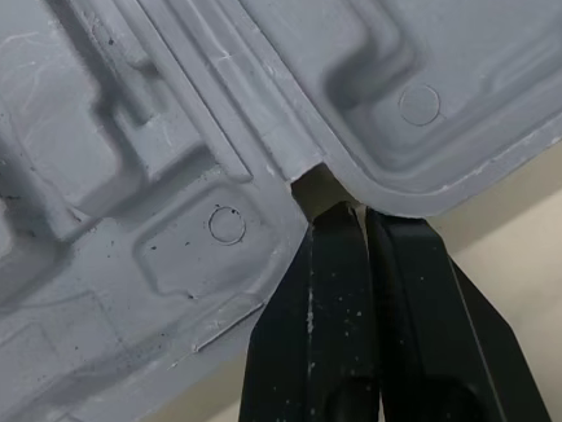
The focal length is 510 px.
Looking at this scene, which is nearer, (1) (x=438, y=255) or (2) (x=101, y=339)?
(1) (x=438, y=255)

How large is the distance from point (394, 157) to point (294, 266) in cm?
3.1

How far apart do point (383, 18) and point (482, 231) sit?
4.7cm

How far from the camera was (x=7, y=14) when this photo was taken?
0.348 ft

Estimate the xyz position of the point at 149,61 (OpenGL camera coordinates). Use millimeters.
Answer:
(-26, 29, -98)

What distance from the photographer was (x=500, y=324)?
65 mm

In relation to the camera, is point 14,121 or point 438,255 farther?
point 14,121

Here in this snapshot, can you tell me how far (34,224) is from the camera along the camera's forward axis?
0.359 feet

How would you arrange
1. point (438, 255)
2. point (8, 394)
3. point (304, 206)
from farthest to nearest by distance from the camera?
1. point (8, 394)
2. point (304, 206)
3. point (438, 255)

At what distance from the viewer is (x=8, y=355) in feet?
0.384

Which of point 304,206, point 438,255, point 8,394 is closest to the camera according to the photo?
point 438,255

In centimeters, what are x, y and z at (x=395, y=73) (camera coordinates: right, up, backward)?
(2.2, 2.7, -9.6)

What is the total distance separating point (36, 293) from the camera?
4.52 inches

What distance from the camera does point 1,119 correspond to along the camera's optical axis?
4.52 inches

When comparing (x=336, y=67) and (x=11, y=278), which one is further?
(x=11, y=278)

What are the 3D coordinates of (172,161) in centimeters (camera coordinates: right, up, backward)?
(-2.1, 1.0, -10.1)

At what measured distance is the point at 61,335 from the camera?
0.114 metres

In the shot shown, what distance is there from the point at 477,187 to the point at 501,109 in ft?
0.057

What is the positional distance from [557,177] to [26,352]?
4.66 inches

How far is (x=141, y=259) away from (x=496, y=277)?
74 millimetres

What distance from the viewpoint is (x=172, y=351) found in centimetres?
10.2

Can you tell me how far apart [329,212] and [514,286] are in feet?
0.143

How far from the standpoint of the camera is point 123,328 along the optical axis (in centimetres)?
11.0
